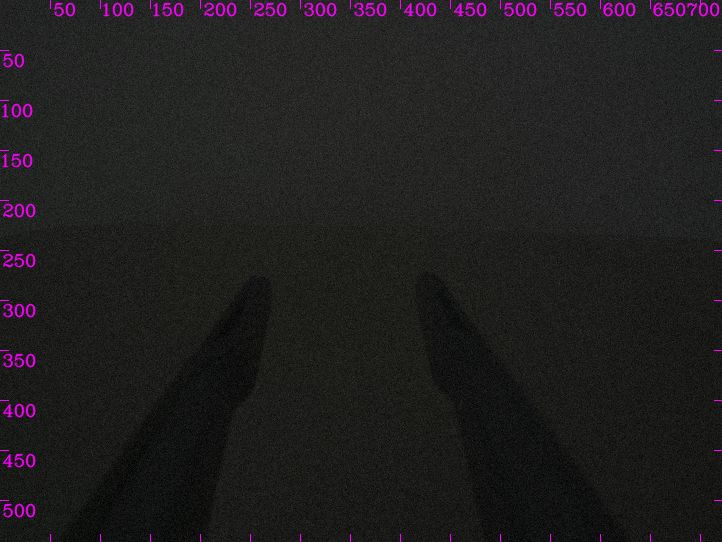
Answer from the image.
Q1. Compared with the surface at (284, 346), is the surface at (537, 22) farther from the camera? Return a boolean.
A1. true

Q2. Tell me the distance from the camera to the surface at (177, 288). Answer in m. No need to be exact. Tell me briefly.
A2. Looks like 0.34 m.

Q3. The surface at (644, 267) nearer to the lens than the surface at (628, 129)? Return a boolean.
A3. true

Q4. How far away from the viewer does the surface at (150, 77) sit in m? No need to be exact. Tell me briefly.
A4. Roughly 0.51 m.

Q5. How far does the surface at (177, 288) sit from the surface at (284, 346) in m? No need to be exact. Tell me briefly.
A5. About 0.13 m apart.

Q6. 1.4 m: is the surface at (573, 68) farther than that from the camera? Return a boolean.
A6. false

